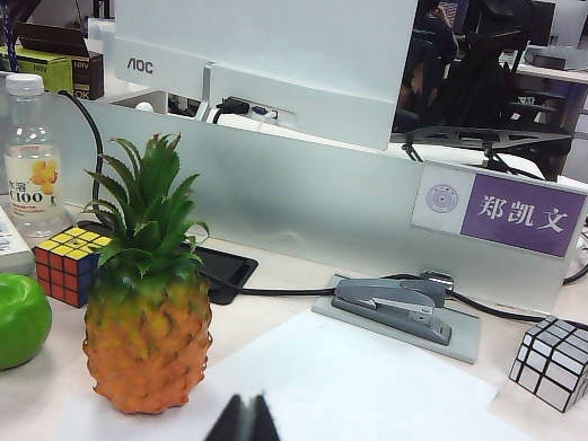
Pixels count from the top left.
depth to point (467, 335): 57 cm.
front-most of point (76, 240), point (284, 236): Point (76, 240).
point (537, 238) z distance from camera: 60 cm.
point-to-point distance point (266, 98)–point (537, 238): 43 cm.
